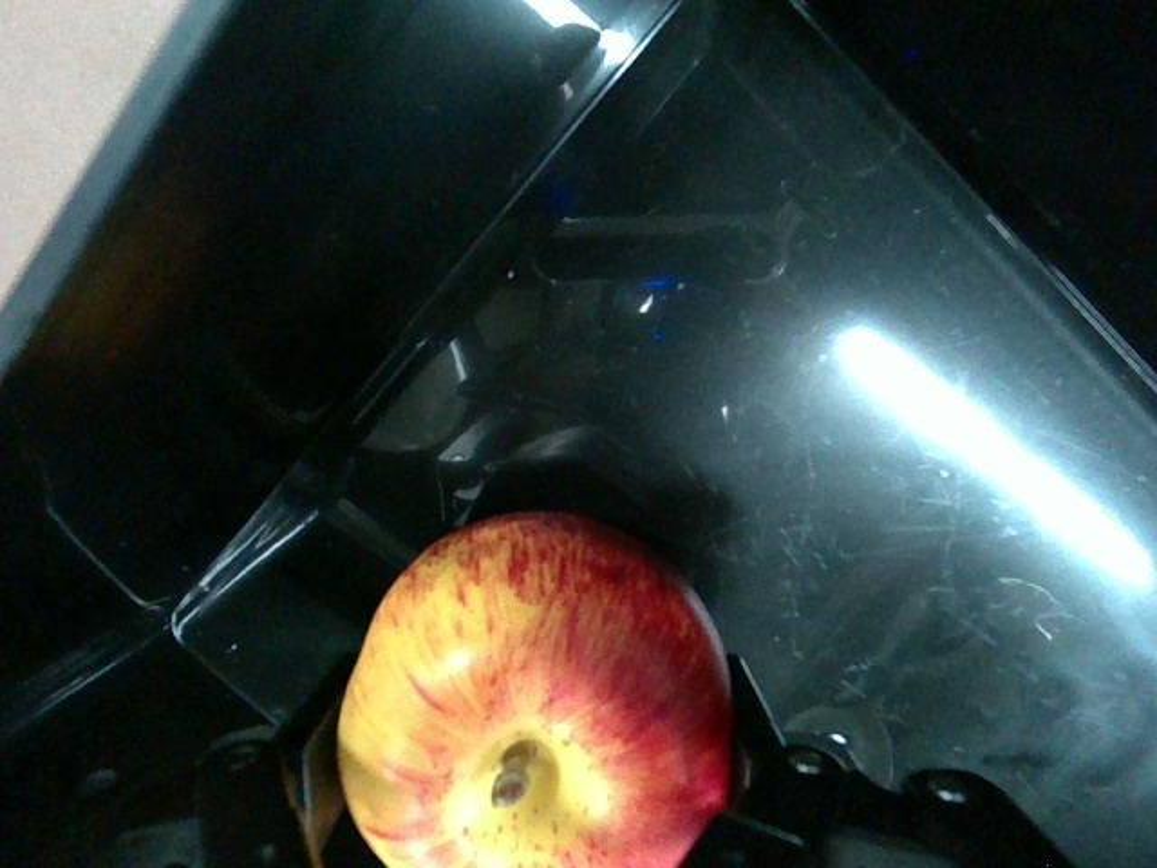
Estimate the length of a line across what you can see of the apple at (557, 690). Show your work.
Real span: about 6.6 cm
Edge pixels: (346, 690), (729, 690)
Apparent span = 729 - 346 = 383 px
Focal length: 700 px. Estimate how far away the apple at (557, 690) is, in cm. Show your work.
Depth = focal length * real span / apparent span = 700 * 6.6 / 383 = 12.1 cm
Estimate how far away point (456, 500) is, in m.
0.17
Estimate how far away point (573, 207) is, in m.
0.15
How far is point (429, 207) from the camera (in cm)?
13.1
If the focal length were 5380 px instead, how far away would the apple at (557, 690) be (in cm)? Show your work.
Depth = focal length * real span / apparent span = 5380 * 6.6 / 383 = 92.7 cm
